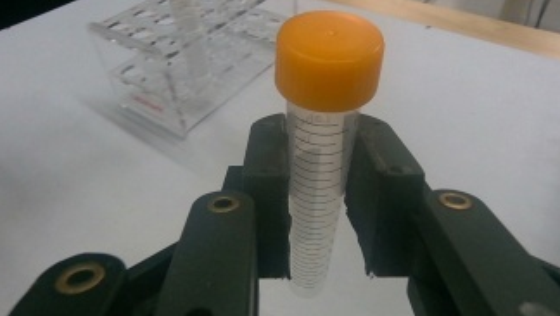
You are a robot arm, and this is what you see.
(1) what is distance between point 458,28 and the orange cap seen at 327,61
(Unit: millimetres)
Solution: 435 mm
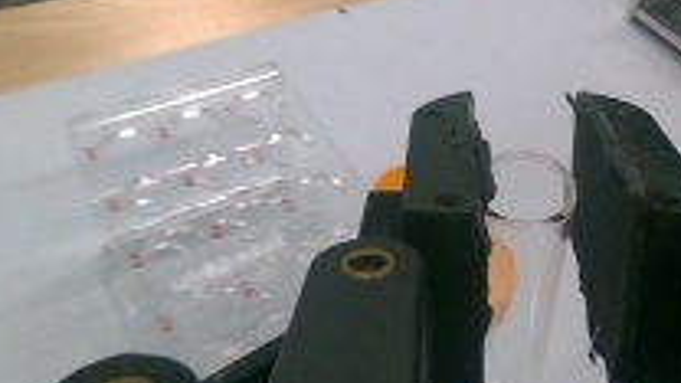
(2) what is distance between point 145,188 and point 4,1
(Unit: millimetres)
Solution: 1488 mm
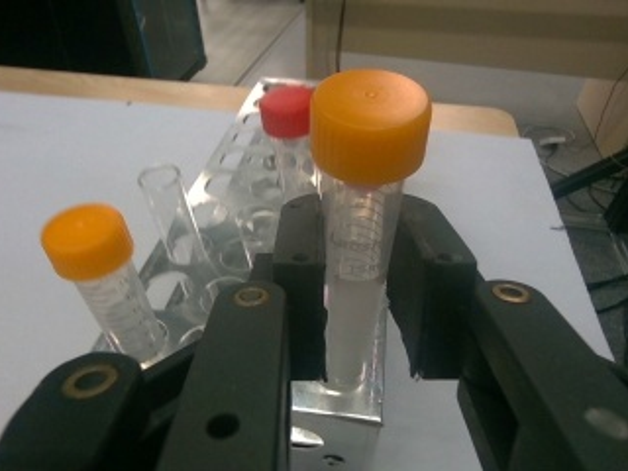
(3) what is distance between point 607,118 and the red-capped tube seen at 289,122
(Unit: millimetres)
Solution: 1776 mm
